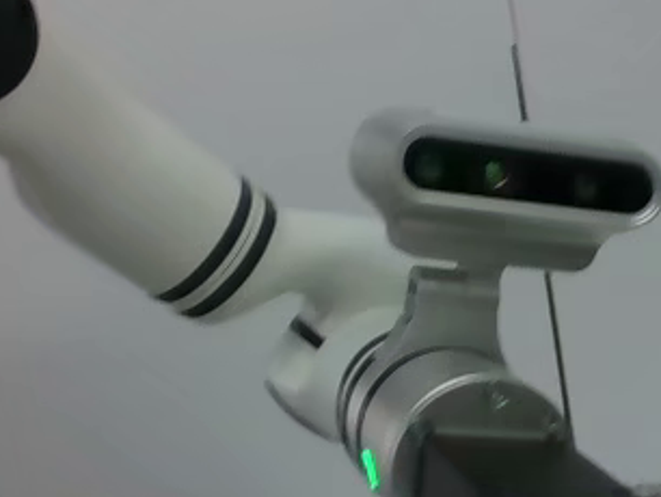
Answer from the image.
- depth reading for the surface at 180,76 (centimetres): 83
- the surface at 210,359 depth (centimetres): 86
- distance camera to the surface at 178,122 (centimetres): 83
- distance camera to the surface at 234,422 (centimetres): 86
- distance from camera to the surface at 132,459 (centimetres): 87
